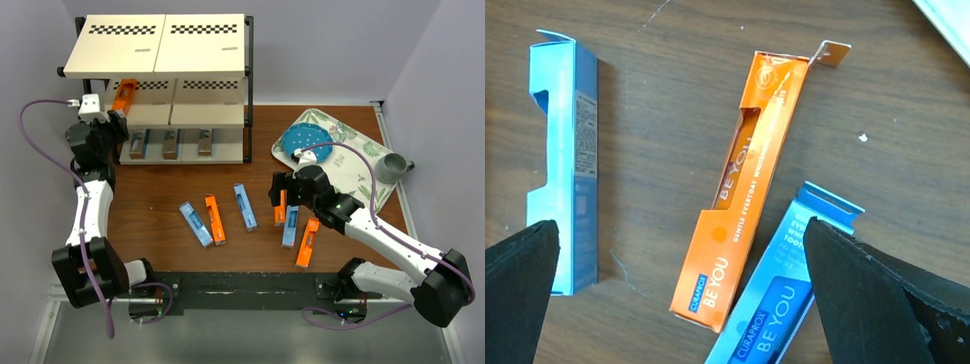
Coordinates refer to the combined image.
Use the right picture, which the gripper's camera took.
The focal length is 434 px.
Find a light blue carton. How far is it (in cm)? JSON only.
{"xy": [566, 165], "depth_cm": 26.7}
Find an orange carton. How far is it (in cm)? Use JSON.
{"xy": [747, 187], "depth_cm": 24.0}
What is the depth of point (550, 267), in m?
0.142
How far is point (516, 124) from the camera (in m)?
0.319
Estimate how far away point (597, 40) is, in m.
0.307
